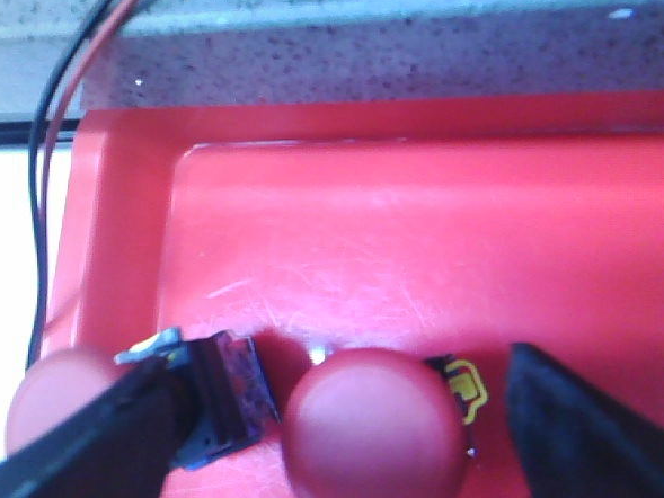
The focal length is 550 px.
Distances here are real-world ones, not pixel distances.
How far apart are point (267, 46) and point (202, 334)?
0.118m

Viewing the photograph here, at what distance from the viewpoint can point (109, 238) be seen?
19.7 cm

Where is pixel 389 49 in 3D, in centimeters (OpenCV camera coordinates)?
(1.3, -4.4, 12.1)

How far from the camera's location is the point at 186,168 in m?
0.218

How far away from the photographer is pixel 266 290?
0.666ft

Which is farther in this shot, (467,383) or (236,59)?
(467,383)

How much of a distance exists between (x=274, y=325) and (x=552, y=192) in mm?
106

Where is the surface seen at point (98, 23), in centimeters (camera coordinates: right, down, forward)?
(-5.1, -5.0, 12.3)

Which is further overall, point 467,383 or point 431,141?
point 431,141

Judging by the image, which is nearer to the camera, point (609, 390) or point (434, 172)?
point (609, 390)

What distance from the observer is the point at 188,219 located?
0.215m

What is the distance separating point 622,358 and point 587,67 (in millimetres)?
95

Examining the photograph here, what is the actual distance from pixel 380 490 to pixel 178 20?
10.5cm

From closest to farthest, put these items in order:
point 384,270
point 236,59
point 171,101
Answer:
point 236,59
point 171,101
point 384,270

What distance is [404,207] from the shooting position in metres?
0.196

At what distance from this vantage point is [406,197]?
0.645 ft

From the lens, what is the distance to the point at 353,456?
0.366 feet

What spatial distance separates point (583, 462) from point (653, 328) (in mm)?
106

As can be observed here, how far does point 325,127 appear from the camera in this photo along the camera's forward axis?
0.633 ft

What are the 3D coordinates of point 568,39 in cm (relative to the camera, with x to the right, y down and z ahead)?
(4.9, -4.3, 11.4)

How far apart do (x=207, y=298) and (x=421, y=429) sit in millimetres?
118

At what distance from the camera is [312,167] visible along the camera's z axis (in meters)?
0.206

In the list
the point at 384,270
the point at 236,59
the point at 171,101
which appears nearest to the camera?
the point at 236,59
